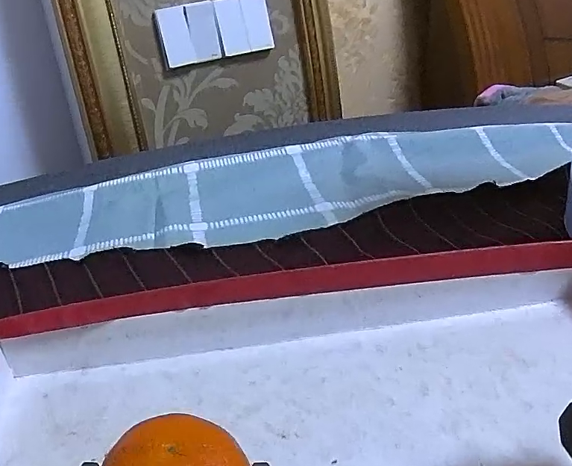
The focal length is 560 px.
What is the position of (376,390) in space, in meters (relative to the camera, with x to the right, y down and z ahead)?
(0.039, 0.064, 0.226)

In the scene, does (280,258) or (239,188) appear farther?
(239,188)

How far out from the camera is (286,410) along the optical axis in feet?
0.720

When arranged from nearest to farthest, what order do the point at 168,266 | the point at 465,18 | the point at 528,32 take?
1. the point at 168,266
2. the point at 465,18
3. the point at 528,32

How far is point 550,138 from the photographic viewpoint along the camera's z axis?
503 mm

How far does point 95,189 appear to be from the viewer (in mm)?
467

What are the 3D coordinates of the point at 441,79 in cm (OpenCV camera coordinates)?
(30.0, -29.6, 101.3)

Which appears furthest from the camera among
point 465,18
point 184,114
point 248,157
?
point 465,18

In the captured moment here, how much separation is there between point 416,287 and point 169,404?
0.126 m

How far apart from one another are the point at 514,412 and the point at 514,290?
0.254 feet

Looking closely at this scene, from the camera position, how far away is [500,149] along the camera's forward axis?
0.485 meters

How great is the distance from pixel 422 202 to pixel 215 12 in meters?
0.535

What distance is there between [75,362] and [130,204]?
21.3 cm

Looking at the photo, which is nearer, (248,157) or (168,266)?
(168,266)

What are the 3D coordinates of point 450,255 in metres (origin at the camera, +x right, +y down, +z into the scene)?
(0.079, 0.008, 0.260)

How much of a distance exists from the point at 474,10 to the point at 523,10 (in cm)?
16.9

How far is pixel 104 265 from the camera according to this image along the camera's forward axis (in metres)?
0.342

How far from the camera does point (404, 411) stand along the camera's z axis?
214 millimetres

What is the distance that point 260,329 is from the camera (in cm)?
25.6

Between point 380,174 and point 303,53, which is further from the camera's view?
point 303,53

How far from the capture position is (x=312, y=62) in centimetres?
87.9

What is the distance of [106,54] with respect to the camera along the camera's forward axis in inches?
27.84

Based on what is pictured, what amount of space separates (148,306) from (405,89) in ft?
2.981
